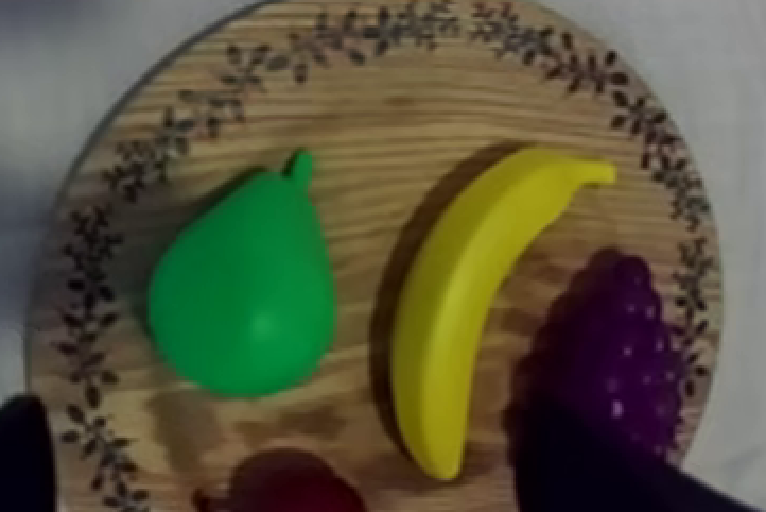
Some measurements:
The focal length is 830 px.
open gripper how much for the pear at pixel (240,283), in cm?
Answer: 6.8 cm
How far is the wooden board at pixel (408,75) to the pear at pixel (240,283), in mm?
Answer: 123 mm
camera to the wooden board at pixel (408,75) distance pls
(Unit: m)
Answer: 0.345 m
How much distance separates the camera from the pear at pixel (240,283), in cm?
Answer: 29.6 cm
